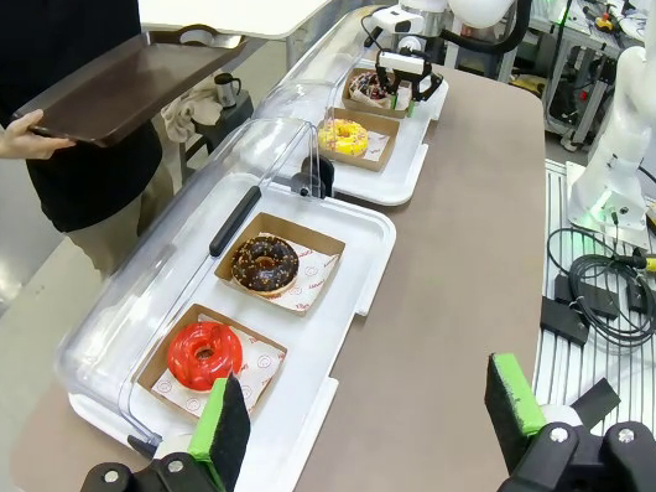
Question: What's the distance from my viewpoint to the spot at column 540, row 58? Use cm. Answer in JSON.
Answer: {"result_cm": 272.2}

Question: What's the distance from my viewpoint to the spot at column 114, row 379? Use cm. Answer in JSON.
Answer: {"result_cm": 35.4}

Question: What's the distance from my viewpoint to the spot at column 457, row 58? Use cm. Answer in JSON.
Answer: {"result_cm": 260.1}

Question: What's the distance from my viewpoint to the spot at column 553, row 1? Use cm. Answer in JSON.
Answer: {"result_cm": 224.8}

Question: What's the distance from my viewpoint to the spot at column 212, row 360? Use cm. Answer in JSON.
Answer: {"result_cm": 50.9}

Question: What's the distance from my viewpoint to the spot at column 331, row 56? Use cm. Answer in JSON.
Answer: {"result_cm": 71.2}

